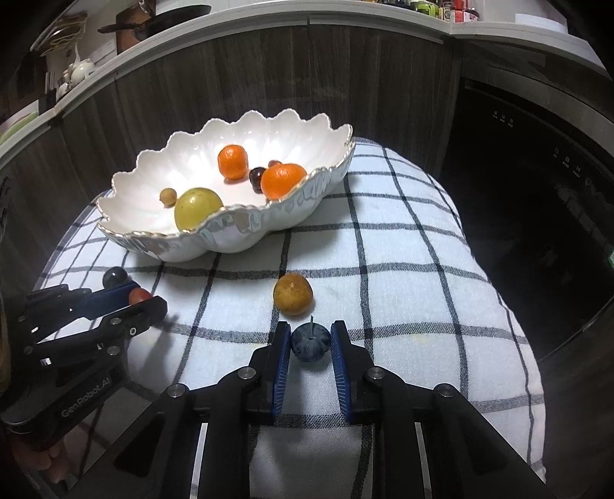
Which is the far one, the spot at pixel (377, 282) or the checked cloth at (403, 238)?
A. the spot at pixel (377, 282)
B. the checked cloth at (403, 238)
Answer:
B.
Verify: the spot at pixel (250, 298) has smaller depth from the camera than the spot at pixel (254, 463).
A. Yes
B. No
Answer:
B.
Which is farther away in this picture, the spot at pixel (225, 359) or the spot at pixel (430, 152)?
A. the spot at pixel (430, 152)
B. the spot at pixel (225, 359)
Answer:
A.
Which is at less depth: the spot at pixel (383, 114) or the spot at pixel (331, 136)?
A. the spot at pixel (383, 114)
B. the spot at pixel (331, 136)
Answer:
B.
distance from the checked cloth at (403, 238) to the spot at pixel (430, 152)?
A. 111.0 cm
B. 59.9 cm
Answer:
B.
